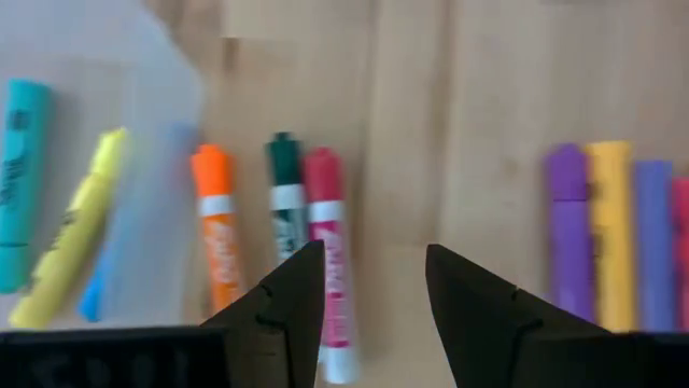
Q: To end up at the pink marker near (321, 163), should the yellow marker near (58, 267) be nudged left or right?
1. left
2. right
A: 2. right
Q: Tell me: right or left, which way does the orange marker near (211, 163) have to move to be centred across the width of the photo?
1. left
2. right
A: 2. right
Q: vertically in the picture, does the pink marker near (321, 163) go down or up to reach the yellow marker near (58, 267)?
1. down
2. up
A: 1. down
Q: Using the orange marker near (211, 163) as the anchor, which vertical direction in the image is the yellow marker near (58, 267)? Select up or down.
1. down
2. up
A: 1. down
